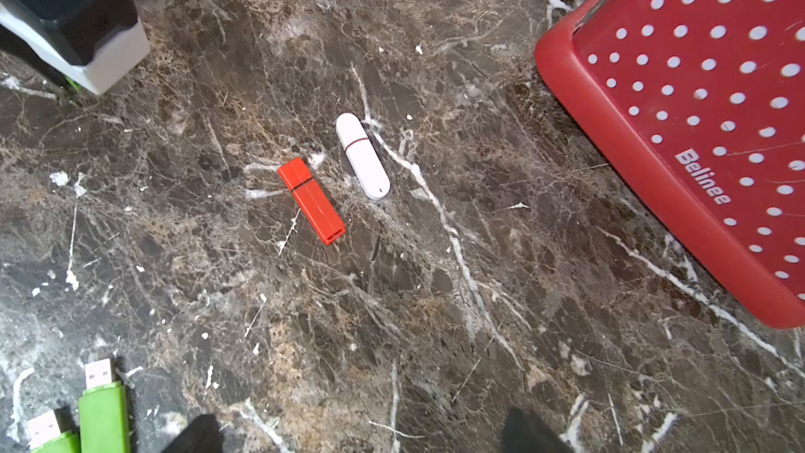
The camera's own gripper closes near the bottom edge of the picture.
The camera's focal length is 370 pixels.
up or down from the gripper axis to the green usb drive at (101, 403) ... down
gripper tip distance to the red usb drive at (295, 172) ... 0.167 m
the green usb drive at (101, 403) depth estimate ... 0.185 m
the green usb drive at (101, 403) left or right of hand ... left
